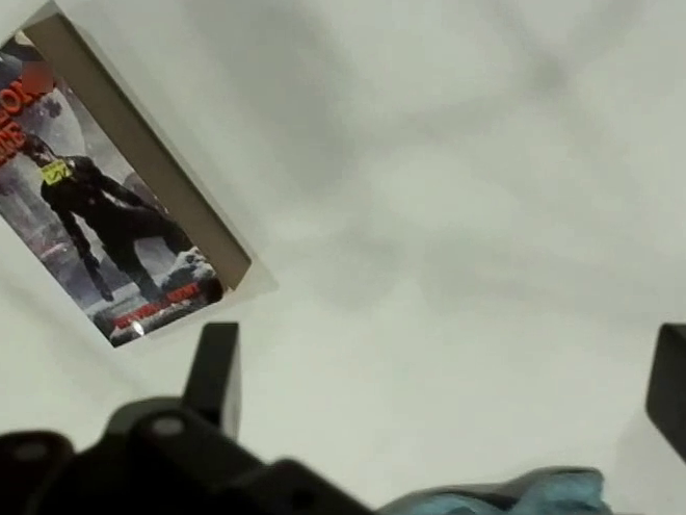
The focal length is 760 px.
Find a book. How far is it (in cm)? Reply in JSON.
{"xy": [40, 128], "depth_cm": 39.7}
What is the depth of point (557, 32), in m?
0.34
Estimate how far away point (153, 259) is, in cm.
42.4
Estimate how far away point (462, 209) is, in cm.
39.5
